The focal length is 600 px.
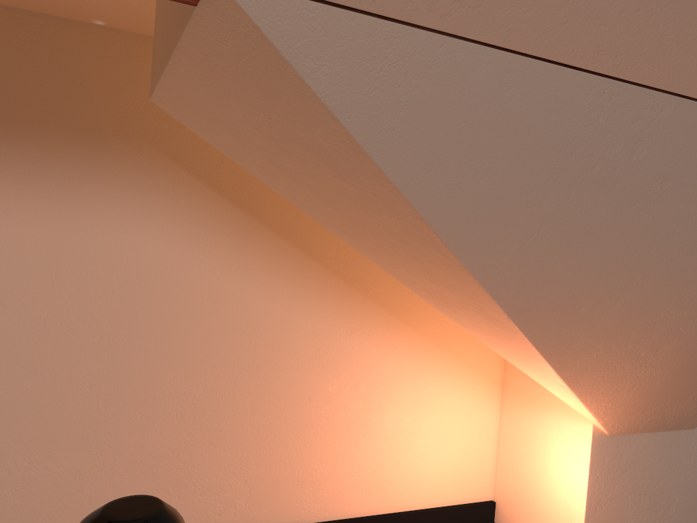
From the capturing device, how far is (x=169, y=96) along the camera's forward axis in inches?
58.4

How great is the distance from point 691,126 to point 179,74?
1148 mm

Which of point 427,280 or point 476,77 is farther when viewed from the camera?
point 427,280

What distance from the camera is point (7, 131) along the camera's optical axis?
1.94 meters

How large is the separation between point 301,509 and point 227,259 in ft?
3.51

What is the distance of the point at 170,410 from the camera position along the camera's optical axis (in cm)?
221

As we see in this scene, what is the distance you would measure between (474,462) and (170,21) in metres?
2.28

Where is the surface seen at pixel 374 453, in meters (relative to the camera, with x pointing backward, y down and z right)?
(-2.59, 0.72, 0.11)

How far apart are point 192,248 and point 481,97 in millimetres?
1351

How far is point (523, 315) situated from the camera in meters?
1.66

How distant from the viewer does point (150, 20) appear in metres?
1.99

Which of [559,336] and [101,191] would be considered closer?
[559,336]

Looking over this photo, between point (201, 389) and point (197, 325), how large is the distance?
9.4 inches

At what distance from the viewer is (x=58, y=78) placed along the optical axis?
6.58 feet

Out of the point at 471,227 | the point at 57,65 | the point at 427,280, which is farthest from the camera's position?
the point at 57,65

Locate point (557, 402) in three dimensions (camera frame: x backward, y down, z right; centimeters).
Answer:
(-252, 49, 87)

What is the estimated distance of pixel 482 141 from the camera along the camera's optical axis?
1218mm

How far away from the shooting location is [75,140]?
6.65 ft

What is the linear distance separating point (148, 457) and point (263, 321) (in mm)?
644

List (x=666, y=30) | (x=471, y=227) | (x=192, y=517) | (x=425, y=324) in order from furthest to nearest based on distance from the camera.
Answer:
(x=425, y=324) > (x=192, y=517) > (x=471, y=227) > (x=666, y=30)

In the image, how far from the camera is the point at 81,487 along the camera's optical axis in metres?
2.11

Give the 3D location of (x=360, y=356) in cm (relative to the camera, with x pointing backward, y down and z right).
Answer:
(-251, 30, 5)

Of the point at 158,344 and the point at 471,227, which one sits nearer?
the point at 471,227
